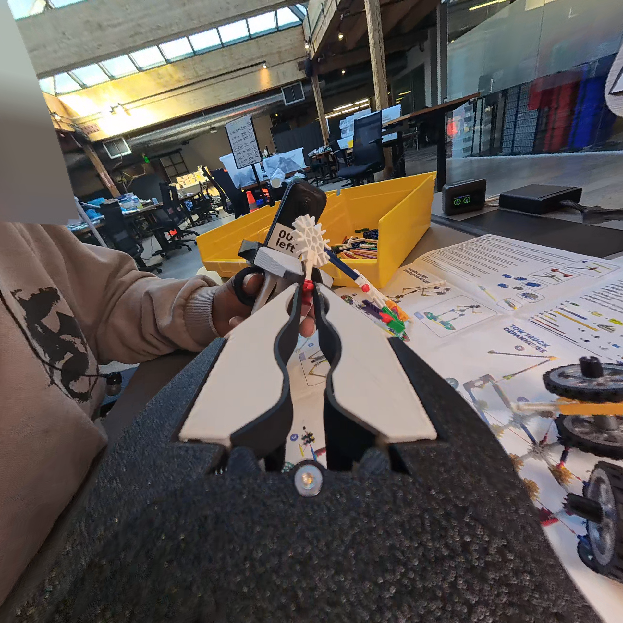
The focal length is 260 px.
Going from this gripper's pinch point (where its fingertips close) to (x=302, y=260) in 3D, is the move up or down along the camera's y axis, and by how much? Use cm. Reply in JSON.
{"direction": "up", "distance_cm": 1.9}

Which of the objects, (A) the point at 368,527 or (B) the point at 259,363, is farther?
(B) the point at 259,363

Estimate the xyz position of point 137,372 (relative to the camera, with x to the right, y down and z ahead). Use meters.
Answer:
(-0.244, 0.086, 0.367)

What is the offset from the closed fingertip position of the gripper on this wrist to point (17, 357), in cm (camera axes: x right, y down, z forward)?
(-24.3, 5.2, 6.3)

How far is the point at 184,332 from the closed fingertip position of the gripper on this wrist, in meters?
0.26

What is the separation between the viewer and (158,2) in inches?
145.42

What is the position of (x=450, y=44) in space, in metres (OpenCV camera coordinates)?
(2.435, -4.669, 4.567)

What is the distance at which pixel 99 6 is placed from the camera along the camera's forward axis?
3604 millimetres

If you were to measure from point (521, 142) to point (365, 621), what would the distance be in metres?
5.92

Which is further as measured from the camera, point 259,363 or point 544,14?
point 544,14

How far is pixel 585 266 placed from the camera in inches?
11.82

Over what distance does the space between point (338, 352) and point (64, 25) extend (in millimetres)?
6302

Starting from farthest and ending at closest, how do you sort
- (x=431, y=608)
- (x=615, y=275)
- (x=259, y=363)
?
(x=615, y=275)
(x=259, y=363)
(x=431, y=608)

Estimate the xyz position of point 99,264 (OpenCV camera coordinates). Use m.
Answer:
(-0.284, -0.063, 0.350)

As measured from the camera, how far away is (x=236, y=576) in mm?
40

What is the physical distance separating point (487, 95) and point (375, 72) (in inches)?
75.38

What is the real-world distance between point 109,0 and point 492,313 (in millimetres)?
6183

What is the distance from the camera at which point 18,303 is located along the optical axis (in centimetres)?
24.5

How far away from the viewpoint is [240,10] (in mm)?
3881

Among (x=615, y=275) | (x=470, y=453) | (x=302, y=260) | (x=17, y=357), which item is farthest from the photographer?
(x=615, y=275)

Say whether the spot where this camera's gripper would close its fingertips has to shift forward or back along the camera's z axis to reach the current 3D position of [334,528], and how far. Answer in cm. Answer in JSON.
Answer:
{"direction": "back", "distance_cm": 10.7}

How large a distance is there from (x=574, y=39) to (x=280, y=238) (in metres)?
5.17

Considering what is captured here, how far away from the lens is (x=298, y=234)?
166mm

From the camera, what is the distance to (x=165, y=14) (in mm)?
3753

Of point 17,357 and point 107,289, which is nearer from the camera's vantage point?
point 17,357

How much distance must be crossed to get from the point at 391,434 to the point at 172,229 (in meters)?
5.17

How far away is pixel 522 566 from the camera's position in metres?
0.04
